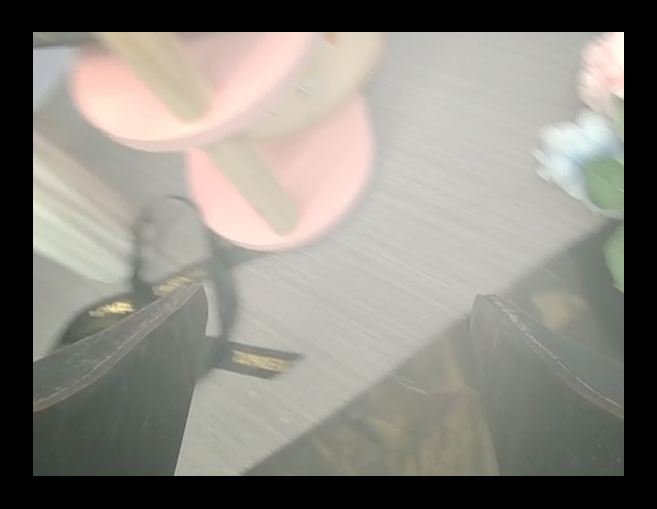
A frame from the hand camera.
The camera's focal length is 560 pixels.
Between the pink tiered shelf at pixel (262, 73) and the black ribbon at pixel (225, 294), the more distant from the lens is the black ribbon.
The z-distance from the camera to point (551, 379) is 9.2 centimeters.
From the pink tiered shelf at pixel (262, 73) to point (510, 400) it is 26.7 centimeters.
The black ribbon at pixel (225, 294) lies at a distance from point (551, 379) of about 42.4 centimeters.
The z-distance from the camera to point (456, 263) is 44.8 centimeters.
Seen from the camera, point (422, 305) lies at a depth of 44.3 centimeters.
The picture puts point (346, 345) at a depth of 45.1 centimeters.
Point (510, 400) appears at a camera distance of 11.5 centimeters.
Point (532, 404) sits 10.1 centimeters from the camera.
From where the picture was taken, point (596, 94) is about 40.3 centimeters away.
